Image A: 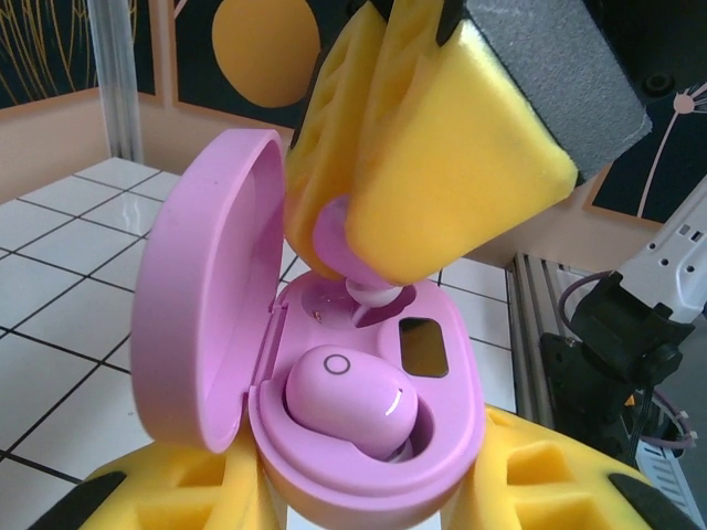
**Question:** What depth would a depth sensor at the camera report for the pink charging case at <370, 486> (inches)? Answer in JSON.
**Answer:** {"estimate_in": 2.3}

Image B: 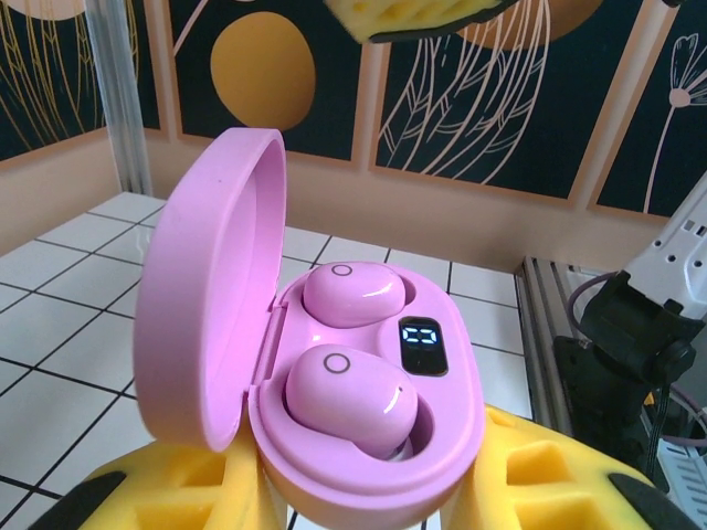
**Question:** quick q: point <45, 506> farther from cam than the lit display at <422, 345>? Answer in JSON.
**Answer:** {"estimate": true}

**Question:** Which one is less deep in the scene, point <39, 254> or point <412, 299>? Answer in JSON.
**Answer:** {"estimate": "point <412, 299>"}

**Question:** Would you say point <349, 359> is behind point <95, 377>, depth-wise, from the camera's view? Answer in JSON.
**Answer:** {"estimate": false}

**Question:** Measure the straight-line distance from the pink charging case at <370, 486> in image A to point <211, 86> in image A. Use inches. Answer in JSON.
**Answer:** {"estimate_in": 30.5}

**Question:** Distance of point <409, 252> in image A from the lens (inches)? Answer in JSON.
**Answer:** {"estimate_in": 3.0}

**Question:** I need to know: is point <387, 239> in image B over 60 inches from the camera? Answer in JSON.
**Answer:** {"estimate": false}

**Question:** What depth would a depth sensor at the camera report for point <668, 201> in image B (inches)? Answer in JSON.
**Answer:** {"estimate_in": 25.4}

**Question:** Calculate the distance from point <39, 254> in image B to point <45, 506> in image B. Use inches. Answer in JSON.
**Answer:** {"estimate_in": 15.5}

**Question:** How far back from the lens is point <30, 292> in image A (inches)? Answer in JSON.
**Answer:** {"estimate_in": 18.3}

